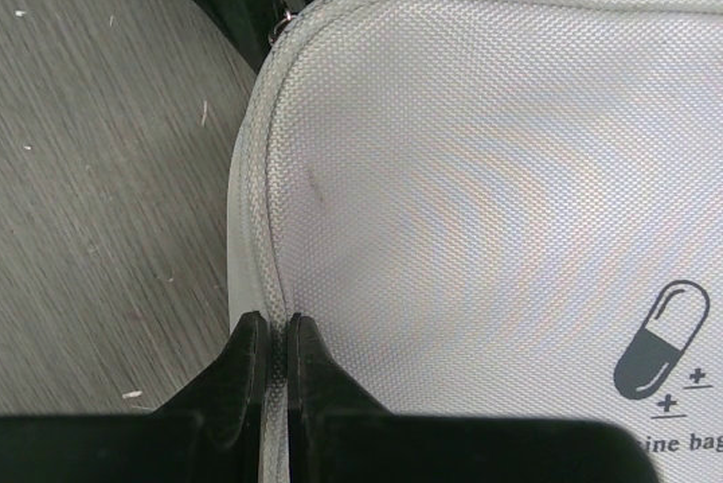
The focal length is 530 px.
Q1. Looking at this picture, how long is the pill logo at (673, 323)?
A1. 4.1 cm

